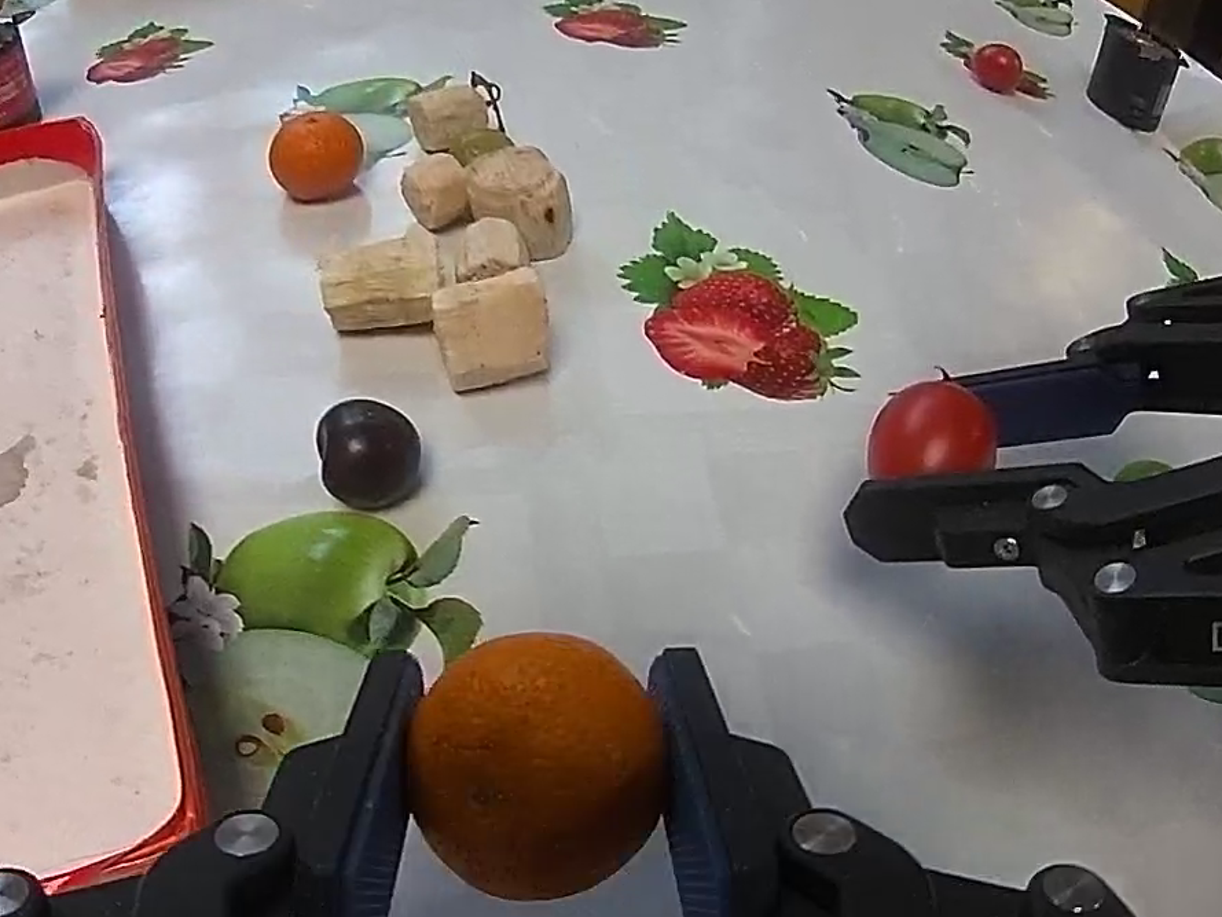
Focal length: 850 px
- To reach the dark plum from the image centre, should the gripper move away from or towards the image's left edge? Format: JSON
- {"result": "towards"}
- After exchanging the positions of the dark plum and the dark cup, would the camera see the dark cup as the nearer of the two? Format: JSON
- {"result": "yes"}
- Gust hitting the dark plum on its outward-facing side: would it move right or left in the photo? Format: JSON
- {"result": "right"}
- If they were matching objects, which would take up more pixels in this wrist-camera shot, the dark cup or the dark plum? Format: JSON
- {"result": "the dark plum"}
